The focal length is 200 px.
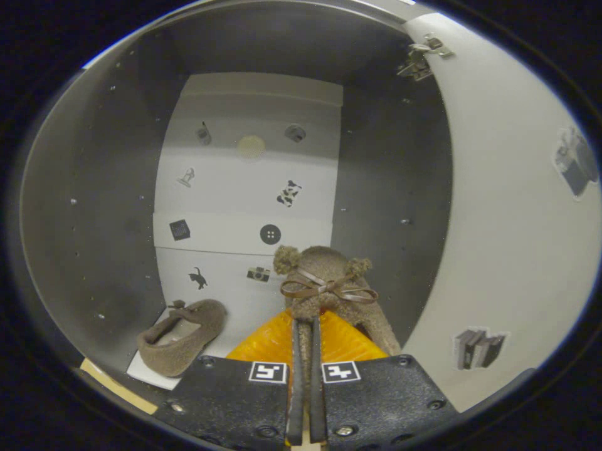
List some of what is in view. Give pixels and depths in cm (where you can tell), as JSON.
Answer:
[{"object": "thin brown ribbon bow", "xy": [333, 287], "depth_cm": 14.2}, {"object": "white sheet", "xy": [146, 371]}, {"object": "shoe cabinet", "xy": [83, 206]}]

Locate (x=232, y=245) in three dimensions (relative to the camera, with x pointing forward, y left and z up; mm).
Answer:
(355, 125, -41)

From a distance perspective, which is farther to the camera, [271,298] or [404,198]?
[271,298]

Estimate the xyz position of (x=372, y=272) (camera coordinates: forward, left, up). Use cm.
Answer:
(22.8, -8.6, -6.5)

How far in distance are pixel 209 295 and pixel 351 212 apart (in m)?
0.325

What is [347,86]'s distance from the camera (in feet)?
1.031

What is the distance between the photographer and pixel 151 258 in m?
0.301

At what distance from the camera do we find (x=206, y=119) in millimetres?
310

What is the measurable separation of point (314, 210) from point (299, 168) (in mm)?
96

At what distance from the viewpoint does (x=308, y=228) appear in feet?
1.239

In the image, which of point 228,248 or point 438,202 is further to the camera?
point 228,248

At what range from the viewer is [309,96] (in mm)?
340

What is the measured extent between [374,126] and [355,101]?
0.373 feet

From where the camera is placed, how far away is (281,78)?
0.321 meters

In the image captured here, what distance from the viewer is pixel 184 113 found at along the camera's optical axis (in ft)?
0.969

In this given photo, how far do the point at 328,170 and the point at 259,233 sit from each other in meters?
0.187

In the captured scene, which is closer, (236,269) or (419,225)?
(419,225)

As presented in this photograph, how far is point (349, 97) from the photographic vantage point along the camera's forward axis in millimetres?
310
